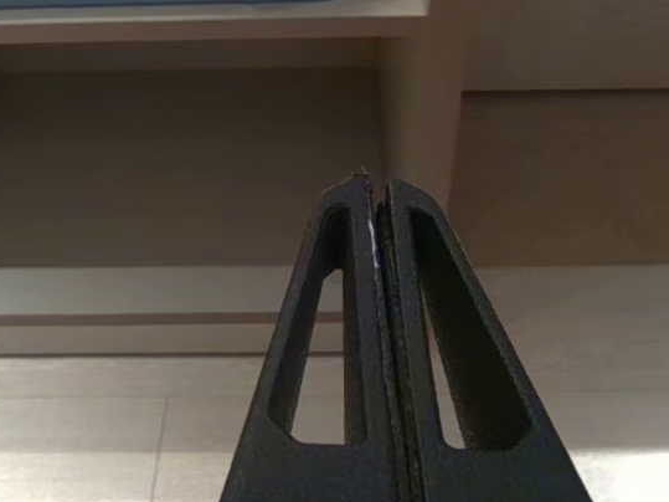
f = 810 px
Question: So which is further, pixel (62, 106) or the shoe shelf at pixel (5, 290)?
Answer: pixel (62, 106)

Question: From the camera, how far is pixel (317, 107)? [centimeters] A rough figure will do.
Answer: 114

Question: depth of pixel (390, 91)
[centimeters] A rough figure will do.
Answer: 96

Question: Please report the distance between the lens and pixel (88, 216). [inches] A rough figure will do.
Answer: 39

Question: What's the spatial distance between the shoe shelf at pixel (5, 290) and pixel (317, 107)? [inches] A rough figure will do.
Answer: 19

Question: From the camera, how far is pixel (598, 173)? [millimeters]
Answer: 1148

